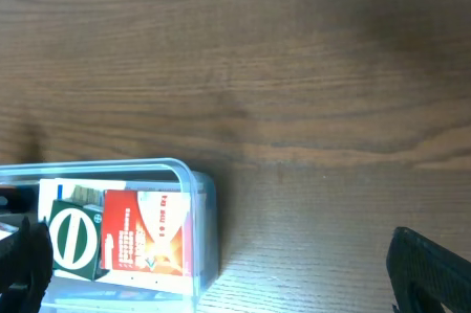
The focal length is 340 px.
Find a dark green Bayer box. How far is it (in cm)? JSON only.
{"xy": [73, 219], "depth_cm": 32.0}
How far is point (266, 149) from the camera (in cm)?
33.2
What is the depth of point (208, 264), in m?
0.30
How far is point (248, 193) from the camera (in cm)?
33.2
